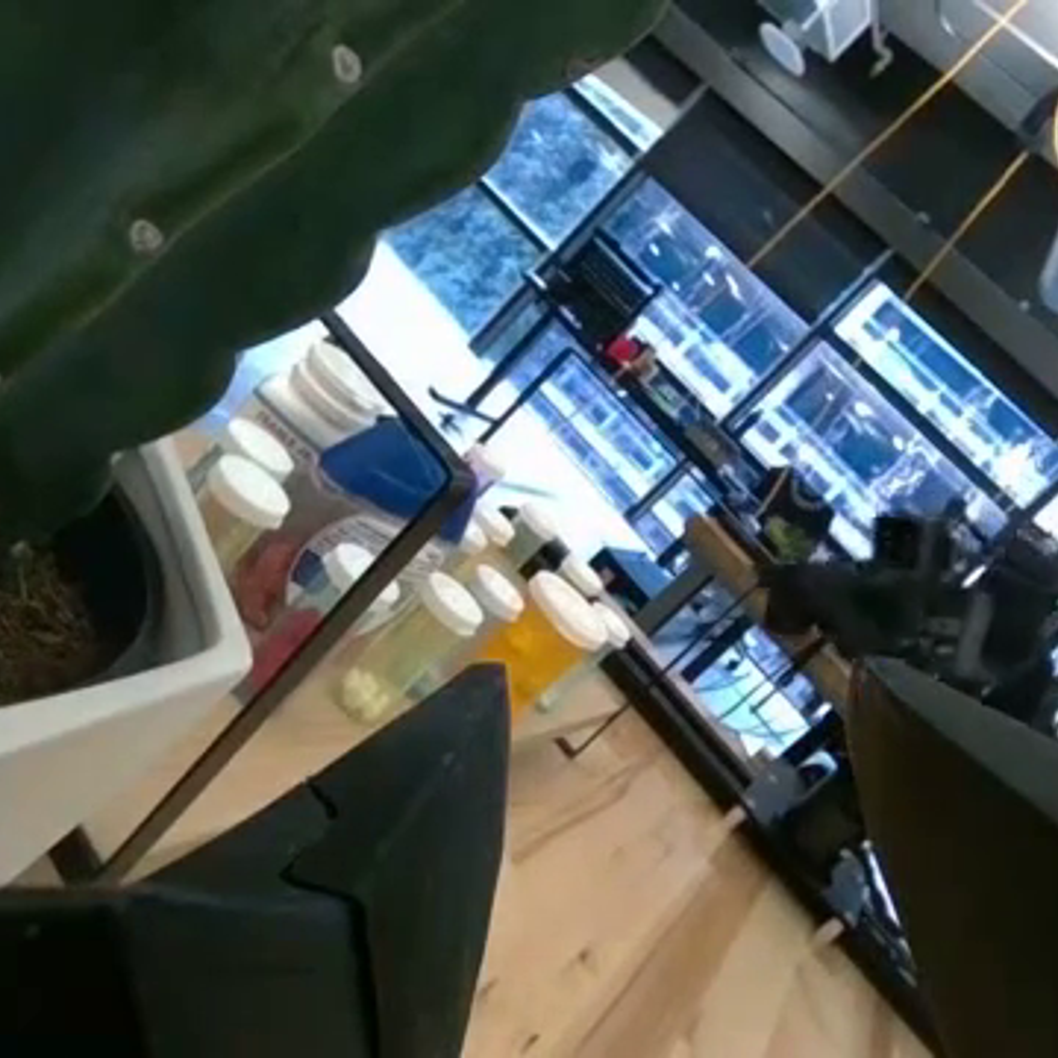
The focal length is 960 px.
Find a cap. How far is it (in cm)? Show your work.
Location: (239, 483)
Edges: (212, 468), (285, 517)
Size in pixels = √((285 - 212)² + (517 - 468)²) = 88 px
True size ≈ 2.6 cm
Depth = focal length · true size / size in pixels = 960 · 2.6 / 88 = 28.4 cm
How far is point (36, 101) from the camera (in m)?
0.11
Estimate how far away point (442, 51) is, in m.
0.13
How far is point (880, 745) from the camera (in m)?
0.09
